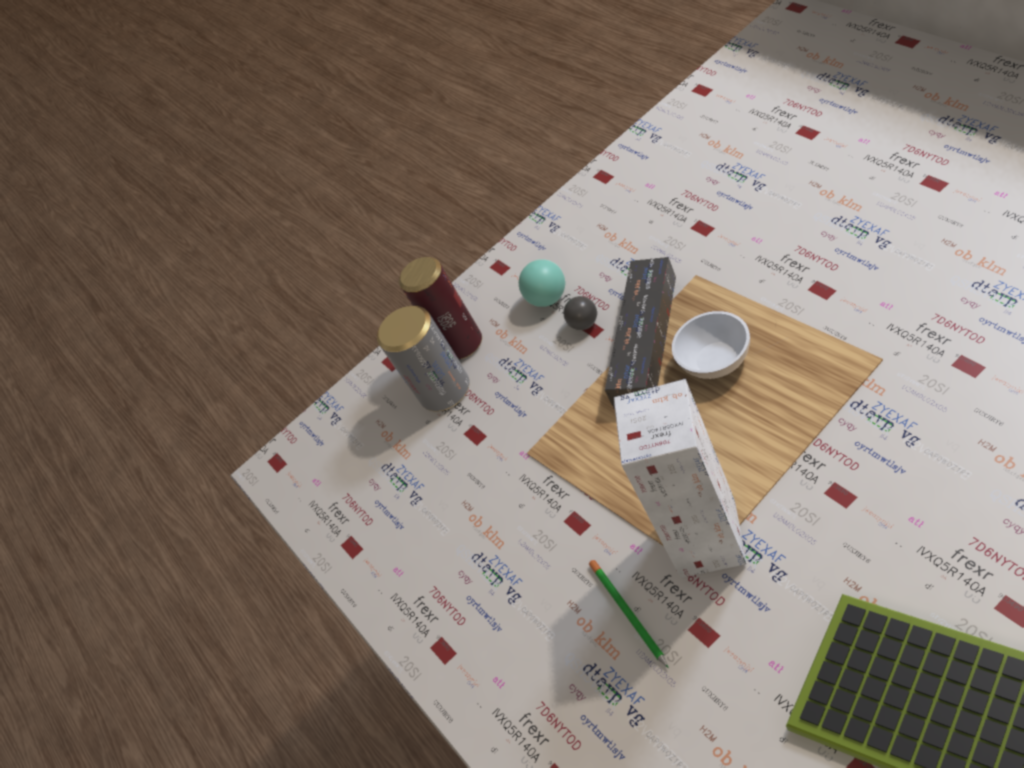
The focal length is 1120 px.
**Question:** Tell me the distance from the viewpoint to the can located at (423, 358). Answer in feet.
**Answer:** Approx. 4 ft.

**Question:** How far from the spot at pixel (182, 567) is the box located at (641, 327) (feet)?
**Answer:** Approx. 5 ft.

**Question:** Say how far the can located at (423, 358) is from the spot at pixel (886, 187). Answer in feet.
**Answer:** Approx. 2 ft.

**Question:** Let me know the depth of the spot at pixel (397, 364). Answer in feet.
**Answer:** Approx. 4 ft.

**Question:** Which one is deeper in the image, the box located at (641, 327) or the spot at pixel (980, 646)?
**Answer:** The box located at (641, 327).

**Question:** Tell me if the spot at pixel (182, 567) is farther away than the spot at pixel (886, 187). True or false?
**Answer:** True.

